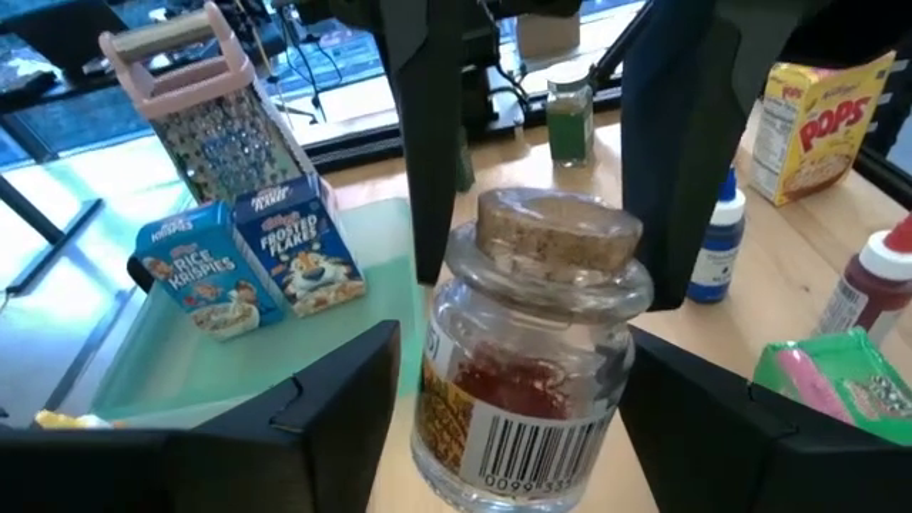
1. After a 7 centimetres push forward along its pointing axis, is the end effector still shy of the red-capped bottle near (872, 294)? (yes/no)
yes
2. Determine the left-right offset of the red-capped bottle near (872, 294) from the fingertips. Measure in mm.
right 232 millimetres
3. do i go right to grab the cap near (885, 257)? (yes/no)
yes
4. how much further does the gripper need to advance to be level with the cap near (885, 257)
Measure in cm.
14.7 centimetres
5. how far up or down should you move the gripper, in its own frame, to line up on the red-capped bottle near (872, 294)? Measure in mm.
down 55 millimetres
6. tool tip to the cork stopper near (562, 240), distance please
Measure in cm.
4.5 centimetres
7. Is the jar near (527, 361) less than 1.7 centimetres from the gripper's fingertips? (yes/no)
no
